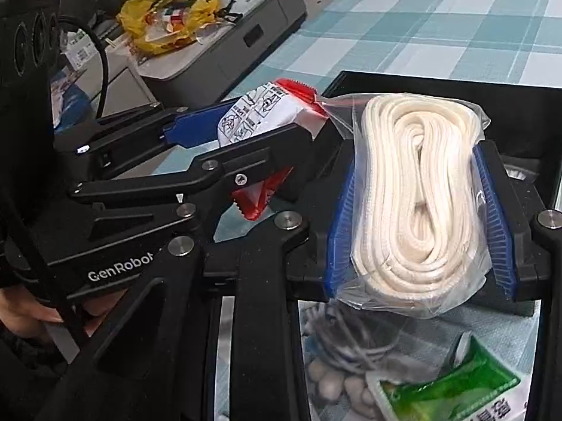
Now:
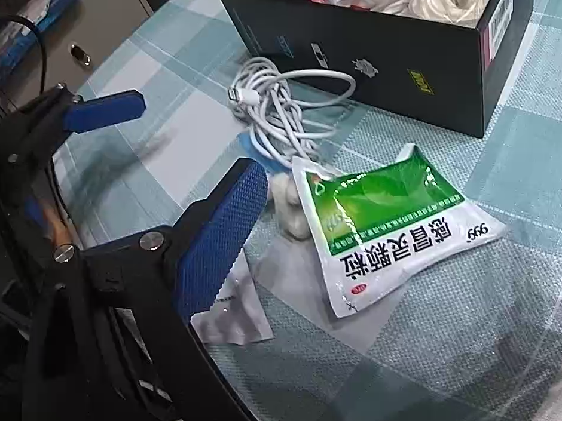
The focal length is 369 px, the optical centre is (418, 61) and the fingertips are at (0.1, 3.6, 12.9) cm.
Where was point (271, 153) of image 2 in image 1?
[343, 365]
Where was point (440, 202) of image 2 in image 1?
[500, 386]
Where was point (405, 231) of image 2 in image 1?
[473, 417]
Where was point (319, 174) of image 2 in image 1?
[391, 380]
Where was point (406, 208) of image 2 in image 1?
[472, 398]
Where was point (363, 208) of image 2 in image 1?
[436, 407]
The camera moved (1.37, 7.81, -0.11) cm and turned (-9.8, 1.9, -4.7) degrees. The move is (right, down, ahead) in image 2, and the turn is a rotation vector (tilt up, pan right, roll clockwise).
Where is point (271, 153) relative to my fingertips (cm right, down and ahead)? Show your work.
Same point in image 1: (343, 365)
Lens distortion: too large to triangulate
Depth by eye ≈ 15.6 cm
Right of the camera ≈ -6.8 cm
Down from the camera ≈ 4.2 cm
From the fingertips = (right, down, depth) - fingertips = (-6.8, 4.2, 15.6) - (0.1, 3.6, 12.9) = (-6.9, 0.6, 2.7) cm
Between the fingers? no
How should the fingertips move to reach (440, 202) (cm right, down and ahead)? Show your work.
Same point in image 1: (500, 386)
Lens distortion: too large to triangulate
Depth by eye ≈ 15.2 cm
Right of the camera ≈ 1.0 cm
Down from the camera ≈ 6.1 cm
From the fingertips = (right, down, depth) - fingertips = (1.0, 6.1, 15.2) - (0.1, 3.6, 12.9) = (0.9, 2.5, 2.3) cm
Between the fingers? no
